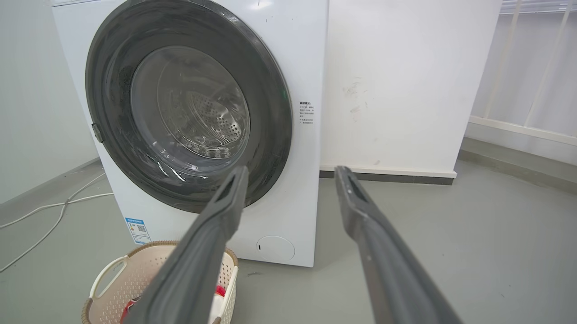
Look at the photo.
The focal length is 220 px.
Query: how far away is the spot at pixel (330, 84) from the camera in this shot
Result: around 1.00 m
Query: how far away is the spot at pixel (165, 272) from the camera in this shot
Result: around 0.06 m
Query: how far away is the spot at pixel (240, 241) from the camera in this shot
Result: around 0.67 m
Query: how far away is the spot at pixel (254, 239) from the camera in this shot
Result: around 0.65 m
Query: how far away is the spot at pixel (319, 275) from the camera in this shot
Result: around 0.68 m
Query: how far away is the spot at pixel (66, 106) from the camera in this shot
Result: around 1.15 m
